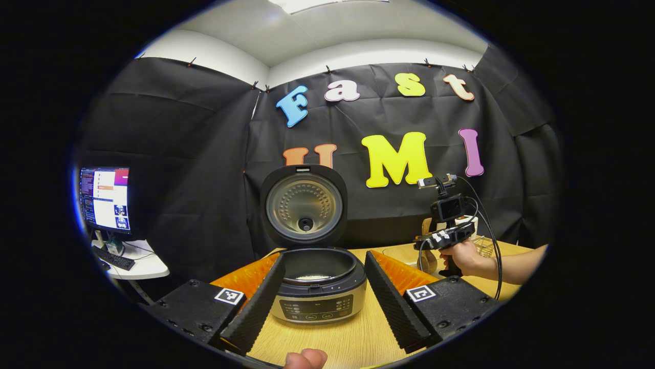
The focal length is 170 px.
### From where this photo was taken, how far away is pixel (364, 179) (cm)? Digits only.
75.5

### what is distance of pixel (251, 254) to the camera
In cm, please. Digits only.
84.1

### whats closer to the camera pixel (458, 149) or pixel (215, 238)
pixel (458, 149)

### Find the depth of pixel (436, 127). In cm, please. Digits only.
63.0

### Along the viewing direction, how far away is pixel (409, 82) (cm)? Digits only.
67.1

